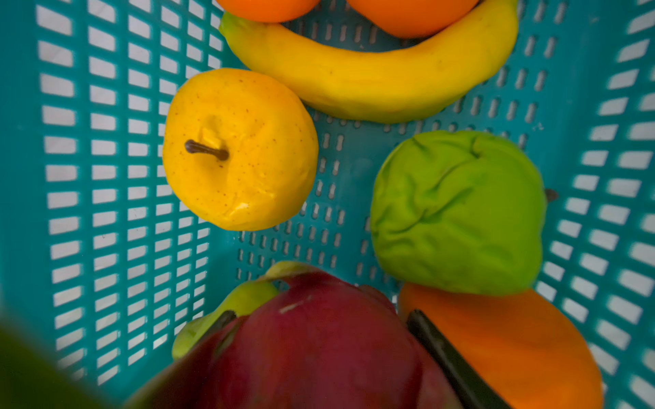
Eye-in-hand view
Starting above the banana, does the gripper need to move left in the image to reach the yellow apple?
yes
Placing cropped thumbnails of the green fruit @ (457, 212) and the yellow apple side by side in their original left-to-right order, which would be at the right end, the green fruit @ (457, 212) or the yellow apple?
the green fruit
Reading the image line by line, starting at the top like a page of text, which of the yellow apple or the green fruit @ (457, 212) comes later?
the green fruit
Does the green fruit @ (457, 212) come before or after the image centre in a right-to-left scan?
before
